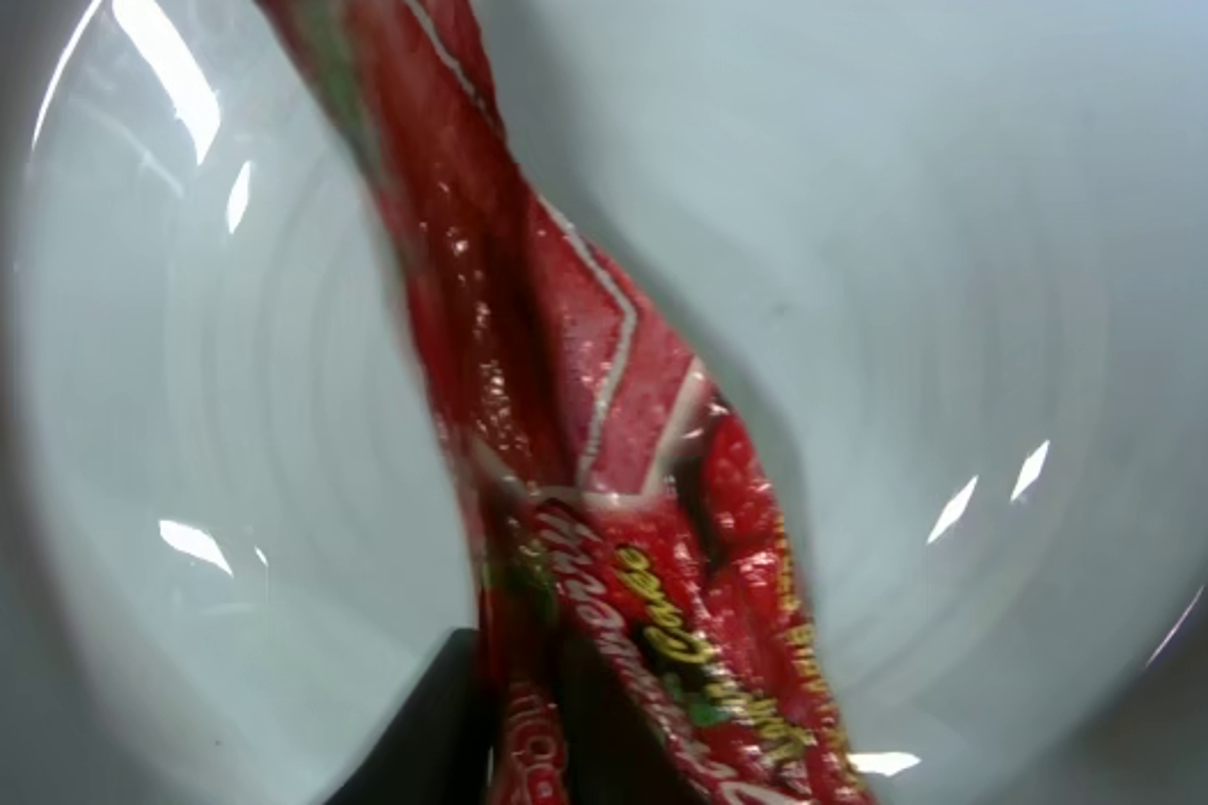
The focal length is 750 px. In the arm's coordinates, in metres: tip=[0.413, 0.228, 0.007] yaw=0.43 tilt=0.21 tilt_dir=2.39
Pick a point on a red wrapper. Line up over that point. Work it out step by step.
Red wrapper: pixel (610, 480)
Going straight down, the gripper lands at: (522, 635)
Error right in the picture: about 0.011 m
Error up in the picture: about 0.025 m
Picture right, in the arm's axes = (cos(yaw), sin(yaw)) = (cos(0.43), sin(0.43)) = (0.909, 0.417)
Picture up, in the arm's axes = (-sin(yaw), cos(yaw)) = (-0.417, 0.909)
Move = error right * picture right + error up * picture up = 0.011 * (0.909, 0.417) + 0.025 * (-0.417, 0.909) = (0.000, 0.027) m
Goal = tip + move = (0.413, 0.228) + (0.000, 0.027) = (0.413, 0.255) m
Length of the move = sqrt(0.000^2 + 0.027^2) = 0.027 m
Already lined up (within 0.02 m)? 0.027 >= 0.02, so no
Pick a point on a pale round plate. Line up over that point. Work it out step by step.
Pale round plate: pixel (911, 175)
Going straight down, the gripper lands at: (522, 635)
Error right in the picture: about 0.044 m
Error up in the picture: about 0.060 m
Picture right, in the arm's axes = (cos(yaw), sin(yaw)) = (cos(0.43), sin(0.43)) = (0.909, 0.417)
Picture up, in the arm's axes = (-sin(yaw), cos(yaw)) = (-0.417, 0.909)
Move = error right * picture right + error up * picture up = 0.044 * (0.909, 0.417) + 0.060 * (-0.417, 0.909) = (0.015, 0.073) m
Goal = tip + move = (0.413, 0.228) + (0.015, 0.073) = (0.428, 0.301) m
Length of the move = sqrt(0.015^2 + 0.073^2) = 0.075 m
Already lined up (within 0.02 m)? 0.075 >= 0.02, so no
